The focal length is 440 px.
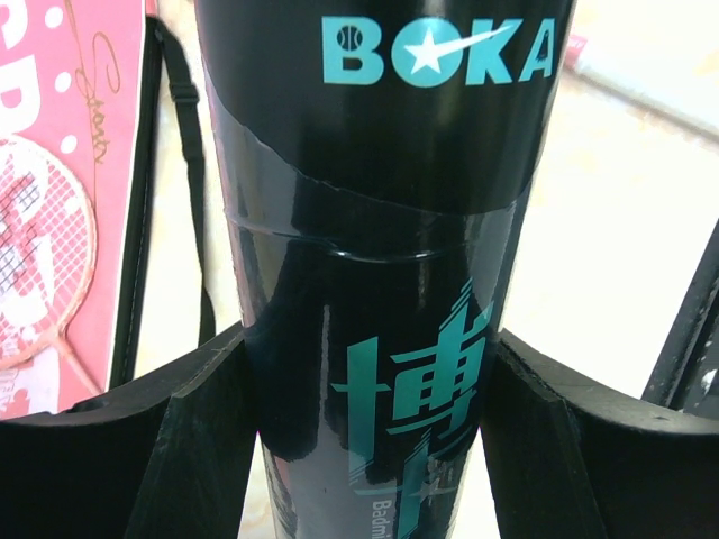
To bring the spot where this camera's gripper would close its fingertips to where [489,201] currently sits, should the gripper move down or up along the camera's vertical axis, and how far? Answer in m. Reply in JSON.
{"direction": "up", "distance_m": 0.031}

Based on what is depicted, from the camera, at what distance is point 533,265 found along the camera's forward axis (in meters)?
0.310

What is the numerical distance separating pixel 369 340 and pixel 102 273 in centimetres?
36.7

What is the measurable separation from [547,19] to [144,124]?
410 millimetres

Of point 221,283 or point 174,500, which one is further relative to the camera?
point 221,283

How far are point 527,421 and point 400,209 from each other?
58mm

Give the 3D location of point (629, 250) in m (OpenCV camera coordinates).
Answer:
(0.181, -0.013, 0.297)

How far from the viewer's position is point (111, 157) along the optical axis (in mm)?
392

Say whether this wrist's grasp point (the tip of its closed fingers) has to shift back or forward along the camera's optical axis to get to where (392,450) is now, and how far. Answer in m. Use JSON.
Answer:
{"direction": "back", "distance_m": 0.047}

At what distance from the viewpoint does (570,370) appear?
9.6 centimetres

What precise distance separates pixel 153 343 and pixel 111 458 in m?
0.338

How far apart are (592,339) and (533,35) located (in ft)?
0.901

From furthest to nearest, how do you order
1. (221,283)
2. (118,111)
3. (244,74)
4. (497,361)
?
(118,111)
(221,283)
(497,361)
(244,74)

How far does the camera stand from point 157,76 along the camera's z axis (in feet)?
1.335

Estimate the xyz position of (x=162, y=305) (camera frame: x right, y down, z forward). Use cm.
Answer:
(-17.2, 3.0, 37.0)

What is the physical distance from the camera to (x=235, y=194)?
0.259 ft

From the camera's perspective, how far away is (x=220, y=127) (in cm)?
7.5

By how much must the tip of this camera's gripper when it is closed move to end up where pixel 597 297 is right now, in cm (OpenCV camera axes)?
(15.7, -0.1, 14.8)

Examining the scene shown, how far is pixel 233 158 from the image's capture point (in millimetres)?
75

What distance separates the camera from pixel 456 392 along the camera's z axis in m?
0.100

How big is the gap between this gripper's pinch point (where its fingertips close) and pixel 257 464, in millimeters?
234

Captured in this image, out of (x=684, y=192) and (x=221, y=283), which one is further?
(x=221, y=283)

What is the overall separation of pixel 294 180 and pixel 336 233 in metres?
0.011

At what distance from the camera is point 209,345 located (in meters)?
0.112

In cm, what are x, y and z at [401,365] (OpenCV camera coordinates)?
(0.7, 1.9, 8.8)

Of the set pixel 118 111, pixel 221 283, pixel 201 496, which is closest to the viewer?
pixel 201 496

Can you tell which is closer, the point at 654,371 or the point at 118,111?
the point at 654,371
